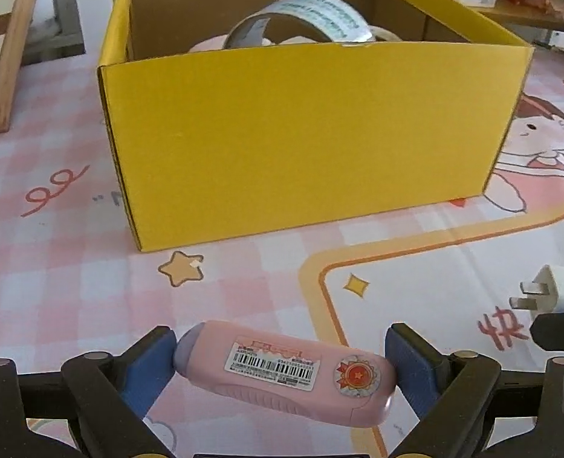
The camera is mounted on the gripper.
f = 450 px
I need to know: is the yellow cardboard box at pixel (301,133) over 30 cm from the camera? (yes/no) No
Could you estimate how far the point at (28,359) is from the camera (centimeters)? 19.9 cm from the camera.
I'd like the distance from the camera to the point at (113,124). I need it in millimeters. I'd estimate 191 mm.
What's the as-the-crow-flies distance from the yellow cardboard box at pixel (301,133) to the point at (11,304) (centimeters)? Roughly 18.7 cm in a straight line.
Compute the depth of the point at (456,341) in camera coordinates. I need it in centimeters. Close to 21.9 cm.
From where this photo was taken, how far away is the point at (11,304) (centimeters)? That's 22.2 cm.
